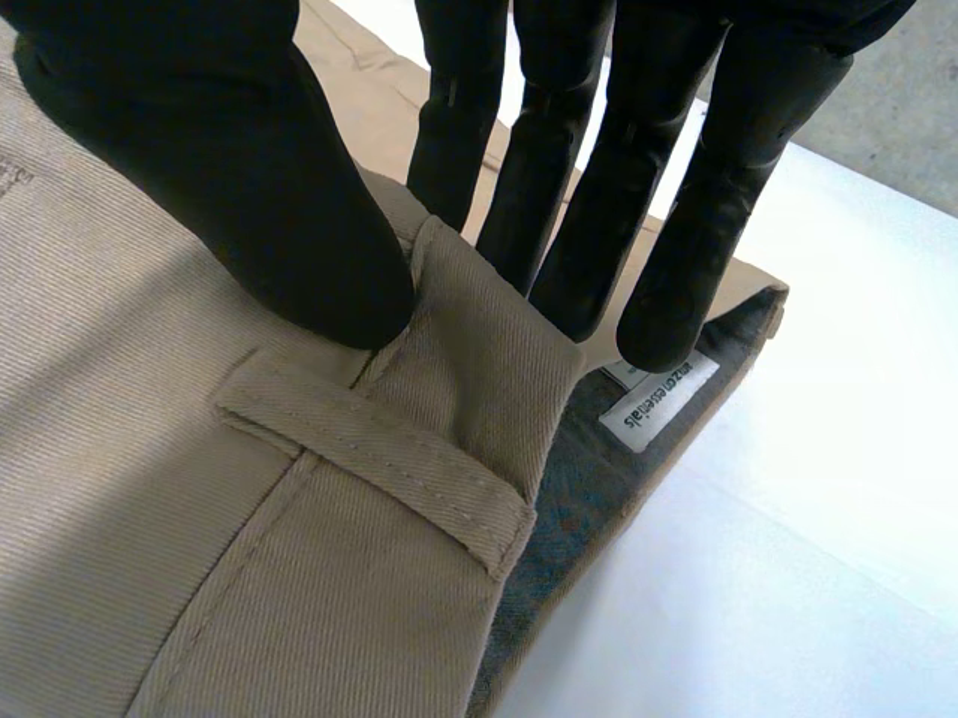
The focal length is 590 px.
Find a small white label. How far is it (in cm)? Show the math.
Location: (647, 410)
Edges: (644, 378), (678, 412)
Apparent size = √((678 - 644)² + (412 - 378)²) = 48 px
Real size ≈ 1.7 cm
Distance = focal length × real size / apparent size = 590 × 1.7 / 48 = 20.9 cm
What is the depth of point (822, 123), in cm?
58.3
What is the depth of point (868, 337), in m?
0.30
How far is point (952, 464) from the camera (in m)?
0.24
